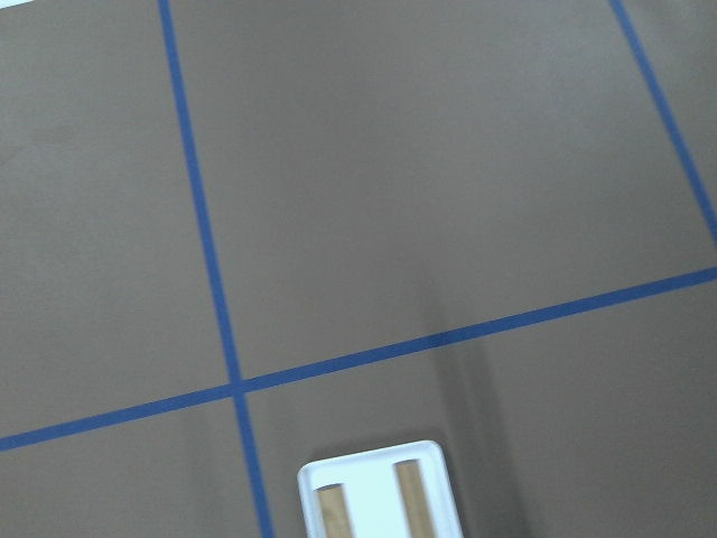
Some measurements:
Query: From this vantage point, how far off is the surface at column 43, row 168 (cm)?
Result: About 45.2 cm
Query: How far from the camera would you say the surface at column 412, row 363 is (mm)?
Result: About 402 mm
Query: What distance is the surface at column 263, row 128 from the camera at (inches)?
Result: About 17.8 in
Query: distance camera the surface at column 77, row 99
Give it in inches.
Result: About 18.3 in
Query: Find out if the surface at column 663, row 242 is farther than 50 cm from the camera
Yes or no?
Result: No
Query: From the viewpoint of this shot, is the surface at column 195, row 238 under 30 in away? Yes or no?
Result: Yes
